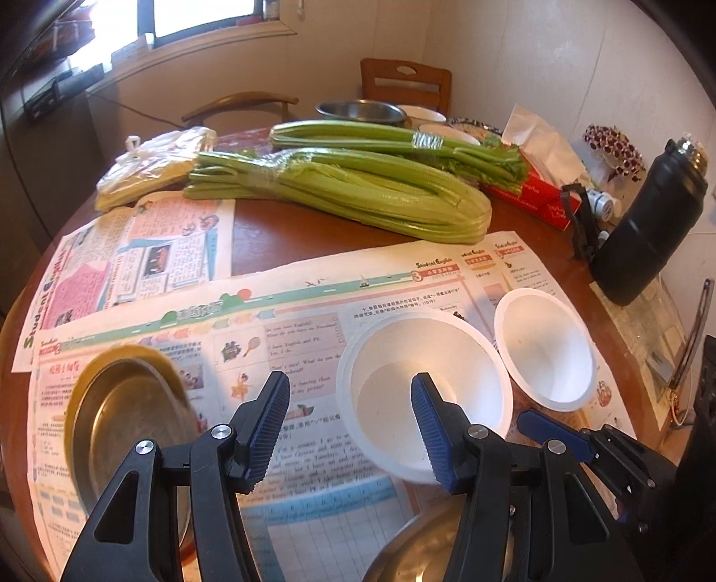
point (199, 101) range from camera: 777 mm.
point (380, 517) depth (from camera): 142 mm.
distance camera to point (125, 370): 142 mm.
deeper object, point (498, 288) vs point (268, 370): Point (498, 288).
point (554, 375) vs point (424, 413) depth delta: 100 mm.
